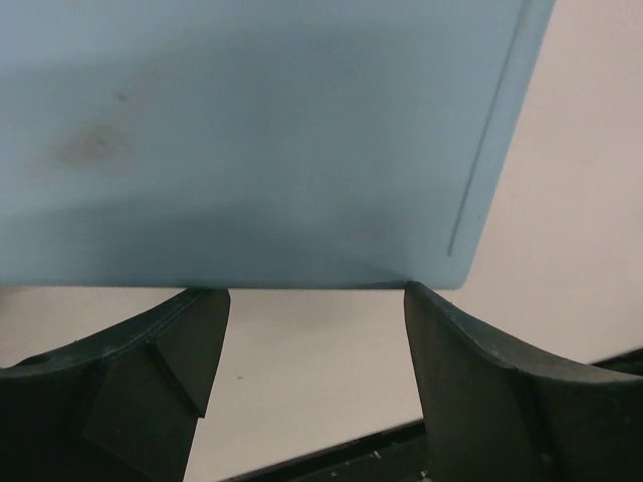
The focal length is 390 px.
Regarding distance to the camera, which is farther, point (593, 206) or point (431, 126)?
point (593, 206)

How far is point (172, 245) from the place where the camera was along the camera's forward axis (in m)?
0.12

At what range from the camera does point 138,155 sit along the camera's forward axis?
108 mm

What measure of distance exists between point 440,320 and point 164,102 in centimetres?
9.2

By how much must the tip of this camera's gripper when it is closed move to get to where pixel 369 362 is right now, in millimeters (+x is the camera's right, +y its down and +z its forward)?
(34, 63, 117)

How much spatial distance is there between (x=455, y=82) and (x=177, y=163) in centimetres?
8.2

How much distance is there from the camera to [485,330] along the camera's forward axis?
0.306ft

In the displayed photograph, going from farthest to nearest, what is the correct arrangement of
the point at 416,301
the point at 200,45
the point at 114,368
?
the point at 416,301 > the point at 200,45 > the point at 114,368

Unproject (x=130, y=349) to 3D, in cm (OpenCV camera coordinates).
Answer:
(-4.0, 2.1, 8.0)

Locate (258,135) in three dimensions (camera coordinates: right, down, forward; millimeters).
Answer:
(-19, -30, 109)

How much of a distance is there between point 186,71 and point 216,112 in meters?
0.01

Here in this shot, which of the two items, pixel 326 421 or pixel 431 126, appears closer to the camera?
pixel 431 126

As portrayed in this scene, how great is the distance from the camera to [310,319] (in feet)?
0.79

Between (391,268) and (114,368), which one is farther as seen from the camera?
(391,268)

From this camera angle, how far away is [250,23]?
9.8 centimetres

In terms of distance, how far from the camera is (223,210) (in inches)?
4.56

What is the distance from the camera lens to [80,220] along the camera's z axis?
115 mm

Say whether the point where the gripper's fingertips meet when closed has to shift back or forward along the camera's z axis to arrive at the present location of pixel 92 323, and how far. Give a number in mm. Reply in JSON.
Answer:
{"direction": "forward", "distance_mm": 53}

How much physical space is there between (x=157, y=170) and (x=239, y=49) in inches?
1.56

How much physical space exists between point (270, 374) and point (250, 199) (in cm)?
16.2

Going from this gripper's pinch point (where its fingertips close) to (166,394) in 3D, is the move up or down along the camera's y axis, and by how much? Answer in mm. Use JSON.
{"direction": "down", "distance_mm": 20}

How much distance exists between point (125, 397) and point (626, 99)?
309 millimetres

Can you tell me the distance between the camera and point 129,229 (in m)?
0.12

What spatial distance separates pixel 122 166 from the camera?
10.9 centimetres

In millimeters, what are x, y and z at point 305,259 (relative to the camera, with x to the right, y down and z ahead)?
(-7, 5, 129)

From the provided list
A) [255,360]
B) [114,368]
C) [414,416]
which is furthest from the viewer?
[414,416]

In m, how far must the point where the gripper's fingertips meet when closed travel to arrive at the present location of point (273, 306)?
0.09
